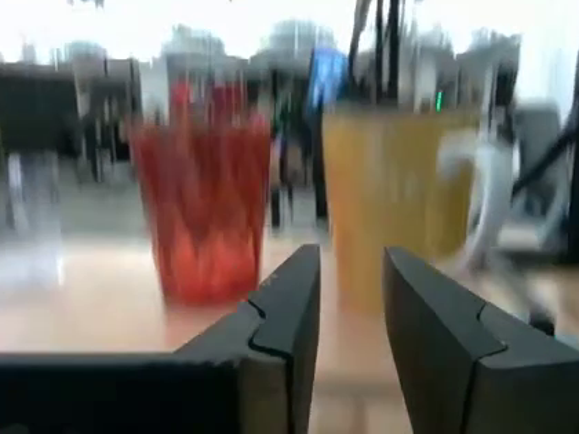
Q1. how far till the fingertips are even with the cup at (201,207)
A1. approximately 5.7 inches

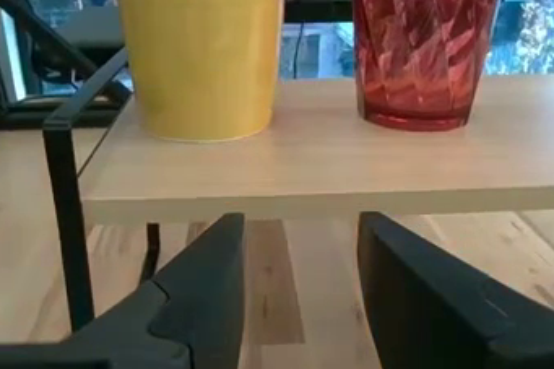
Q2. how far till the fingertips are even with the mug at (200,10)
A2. approximately 6.2 inches

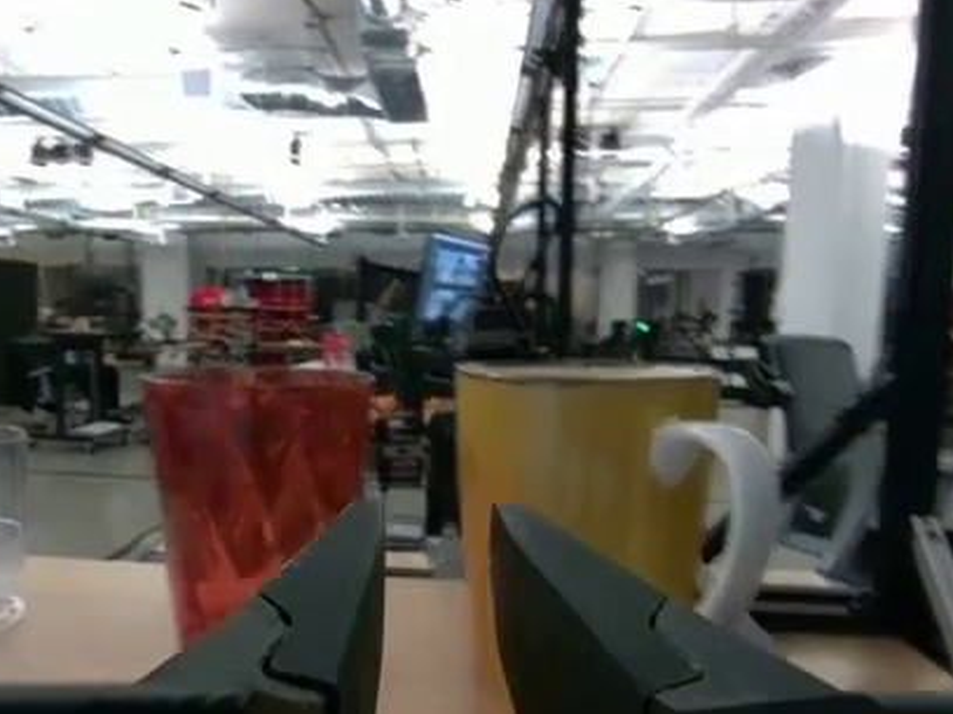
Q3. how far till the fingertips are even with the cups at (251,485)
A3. approximately 5.7 inches

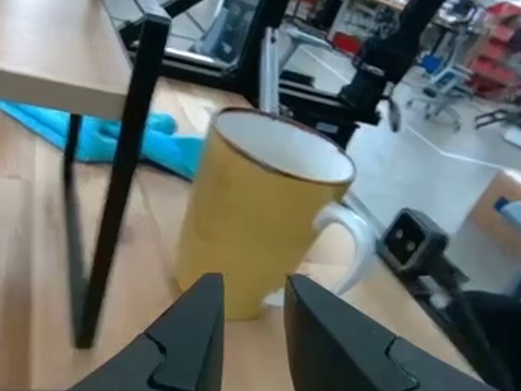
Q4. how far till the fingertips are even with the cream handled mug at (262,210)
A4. approximately 6.5 inches

